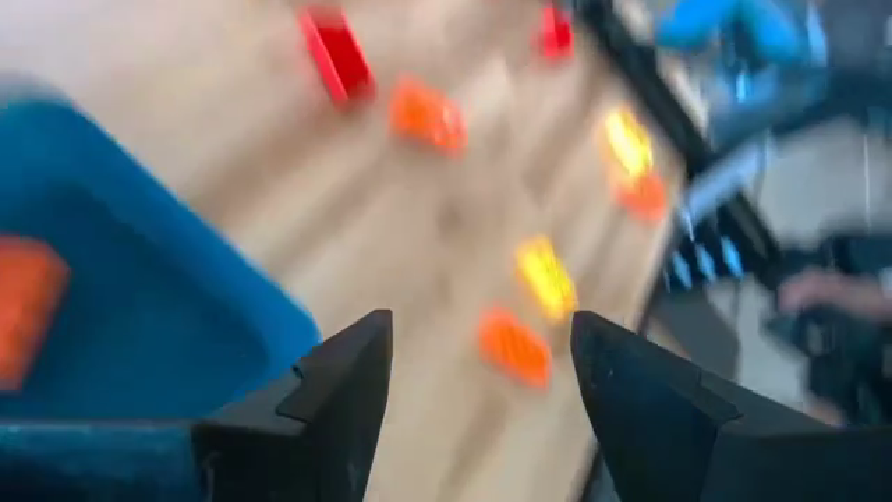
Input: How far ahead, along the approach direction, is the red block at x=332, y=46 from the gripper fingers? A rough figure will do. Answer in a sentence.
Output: Ignoring sideways offset, the red block at x=332, y=46 is ahead of the fingertips along the gripper's pointing direction by 29 centimetres.
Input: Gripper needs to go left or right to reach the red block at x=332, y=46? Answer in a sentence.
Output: Measured against the claw, the red block at x=332, y=46 lies left.
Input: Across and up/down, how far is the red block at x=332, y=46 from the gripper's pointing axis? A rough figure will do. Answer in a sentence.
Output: To center the red block at x=332, y=46 on the tool axis, the gripper moves 10 centimetres to the left and 9 centimetres up.
